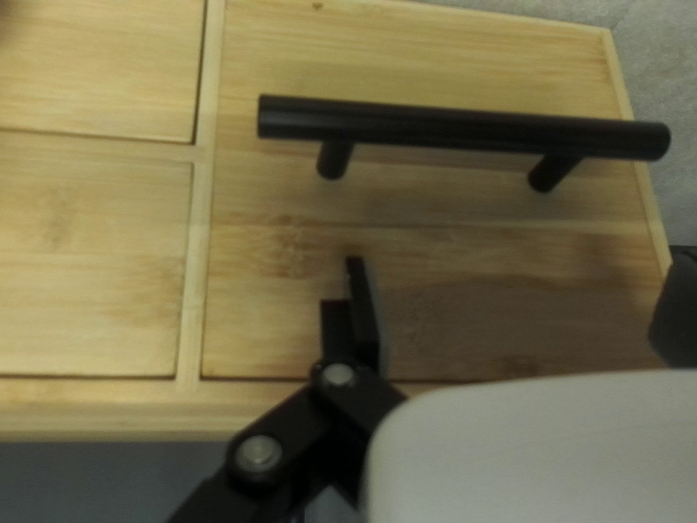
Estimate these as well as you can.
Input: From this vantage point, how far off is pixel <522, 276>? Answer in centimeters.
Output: Somewhere near 17.6 cm.
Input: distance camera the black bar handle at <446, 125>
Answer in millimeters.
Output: The depth is 155 mm.
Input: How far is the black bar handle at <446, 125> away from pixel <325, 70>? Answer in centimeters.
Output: About 6.2 cm.
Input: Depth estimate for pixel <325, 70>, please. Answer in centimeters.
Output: Around 19.4 cm.
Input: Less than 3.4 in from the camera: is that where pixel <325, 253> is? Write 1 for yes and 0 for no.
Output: 0
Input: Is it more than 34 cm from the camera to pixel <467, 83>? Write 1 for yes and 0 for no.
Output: 0
